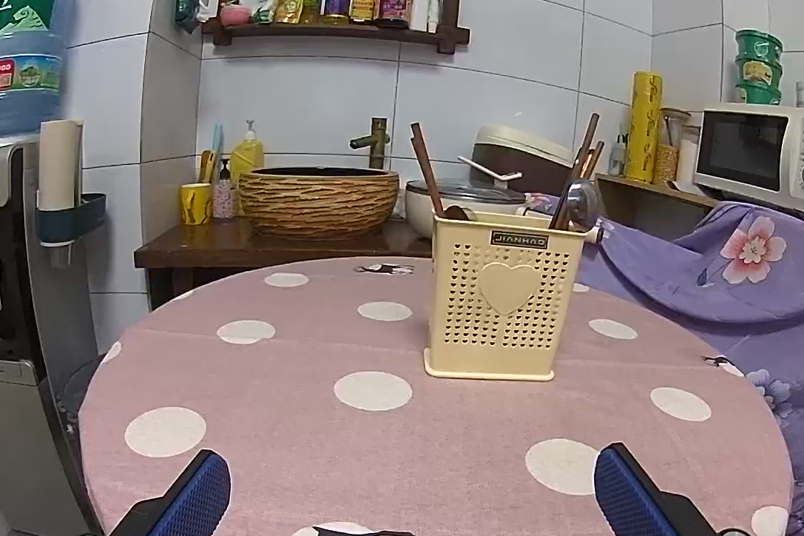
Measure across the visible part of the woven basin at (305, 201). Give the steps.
Real span ~ 35.0 cm
Edge pixels: (240, 203), (395, 203)
Span in the image = 395 - 240 = 155 px
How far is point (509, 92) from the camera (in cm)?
126.6
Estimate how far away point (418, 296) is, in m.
0.67
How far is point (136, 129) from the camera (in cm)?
78.4
